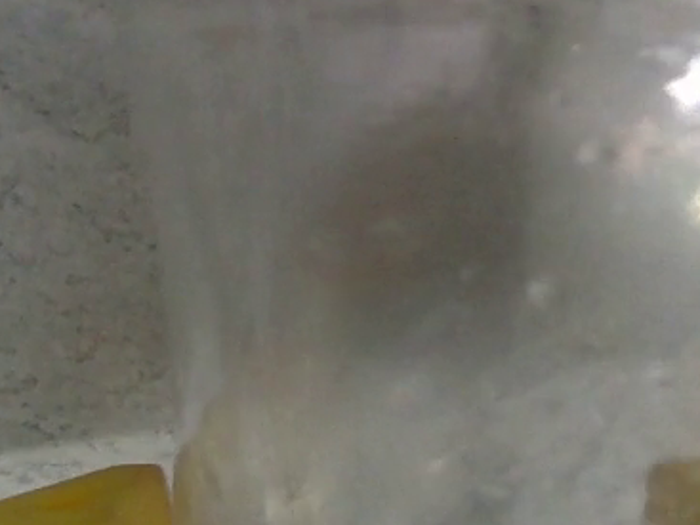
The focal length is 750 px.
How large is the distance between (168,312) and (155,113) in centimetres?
2.7

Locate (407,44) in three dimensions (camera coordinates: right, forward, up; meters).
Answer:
(0.006, 0.083, 0.024)

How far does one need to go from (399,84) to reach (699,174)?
4.2cm

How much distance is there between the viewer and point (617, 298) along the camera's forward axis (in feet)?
0.327

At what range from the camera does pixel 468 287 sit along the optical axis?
9.6 centimetres

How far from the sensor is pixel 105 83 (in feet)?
0.275

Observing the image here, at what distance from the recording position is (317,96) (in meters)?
0.085

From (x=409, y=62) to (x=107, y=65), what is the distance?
0.110 feet

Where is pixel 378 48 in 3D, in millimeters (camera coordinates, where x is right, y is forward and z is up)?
(3, 83, 24)

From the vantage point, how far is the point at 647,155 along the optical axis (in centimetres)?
9.3

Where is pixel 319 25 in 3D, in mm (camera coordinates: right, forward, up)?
(-3, 82, 26)

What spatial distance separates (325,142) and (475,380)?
3.6cm

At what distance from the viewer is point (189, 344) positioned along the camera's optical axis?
100mm

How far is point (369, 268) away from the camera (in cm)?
9.4

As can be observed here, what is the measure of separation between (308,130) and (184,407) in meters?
0.043

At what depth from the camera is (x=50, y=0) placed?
0.079 m

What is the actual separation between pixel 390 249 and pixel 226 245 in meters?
0.020

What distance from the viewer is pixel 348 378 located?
0.312ft
